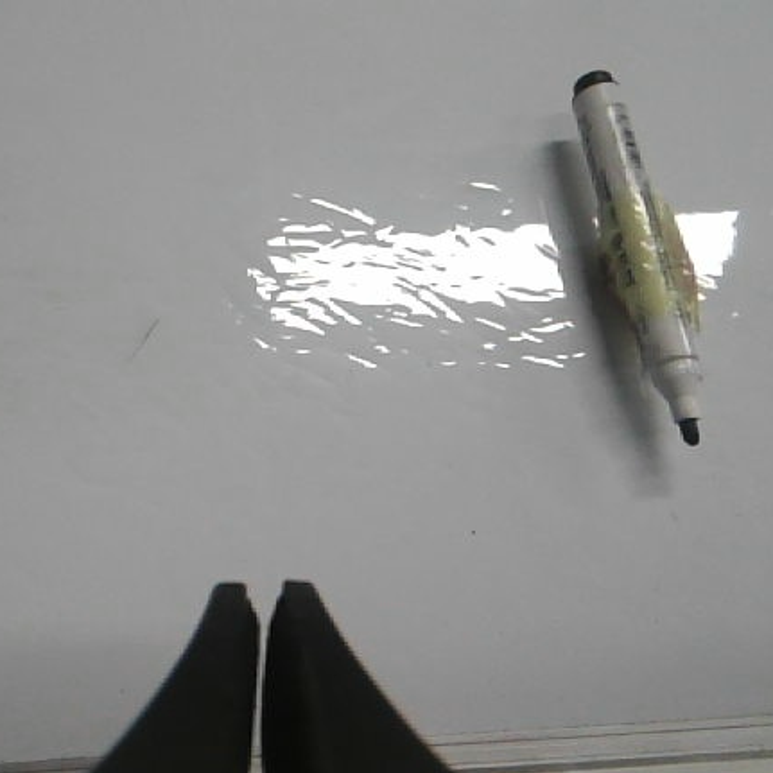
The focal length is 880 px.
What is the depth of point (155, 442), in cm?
27.5
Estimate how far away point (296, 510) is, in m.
0.268
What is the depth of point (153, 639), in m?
0.254
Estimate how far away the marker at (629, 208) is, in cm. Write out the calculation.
Real span ≈ 12.0 cm
Edge pixels: (585, 76), (699, 418)
Span in the image = √((699 − 585)² + (418 − 76)²) = 360 px
Depth = focal length × real span ÷ span in the image = 880 × 12.0 ÷ 360 = 29.3 cm
